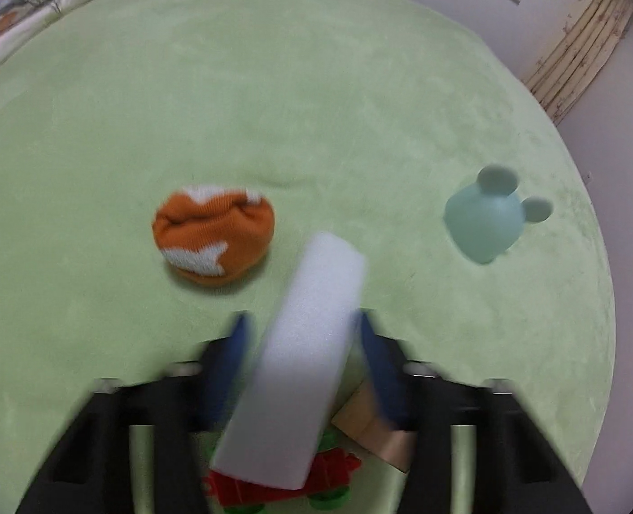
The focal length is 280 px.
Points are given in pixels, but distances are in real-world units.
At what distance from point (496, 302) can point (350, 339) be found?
0.446 feet

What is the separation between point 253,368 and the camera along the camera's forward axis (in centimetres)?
9.7

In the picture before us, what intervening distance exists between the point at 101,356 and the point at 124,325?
2.2 cm

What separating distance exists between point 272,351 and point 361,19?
1.934ft

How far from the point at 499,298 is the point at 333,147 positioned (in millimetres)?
173

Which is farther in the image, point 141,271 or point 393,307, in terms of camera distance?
point 393,307

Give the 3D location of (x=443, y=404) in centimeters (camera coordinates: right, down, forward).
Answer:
(3.6, 4.1, 6.3)

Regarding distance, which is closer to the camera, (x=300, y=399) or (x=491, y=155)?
(x=300, y=399)

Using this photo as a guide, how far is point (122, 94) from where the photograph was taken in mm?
177

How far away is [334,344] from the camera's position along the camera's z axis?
108mm

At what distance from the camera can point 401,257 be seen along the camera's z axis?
169 mm

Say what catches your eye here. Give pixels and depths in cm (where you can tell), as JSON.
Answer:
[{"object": "red toy car", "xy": [242, 491]}, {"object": "green bed", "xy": [303, 116], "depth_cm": 20.4}, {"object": "orange knitted ball", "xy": [215, 240], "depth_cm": 10.2}, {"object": "white foam block", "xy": [298, 363], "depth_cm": 10.0}, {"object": "wooden cube", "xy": [374, 431]}, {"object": "pale blue mouse-eared toy", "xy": [489, 219], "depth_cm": 16.8}]

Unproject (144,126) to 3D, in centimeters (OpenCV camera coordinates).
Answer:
(-13.2, -10.1, 16.5)

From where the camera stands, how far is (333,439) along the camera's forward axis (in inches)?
4.02

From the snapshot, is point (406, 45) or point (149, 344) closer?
point (149, 344)

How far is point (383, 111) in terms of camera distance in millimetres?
237

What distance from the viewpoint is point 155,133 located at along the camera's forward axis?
164mm

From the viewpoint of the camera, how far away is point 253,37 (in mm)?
261
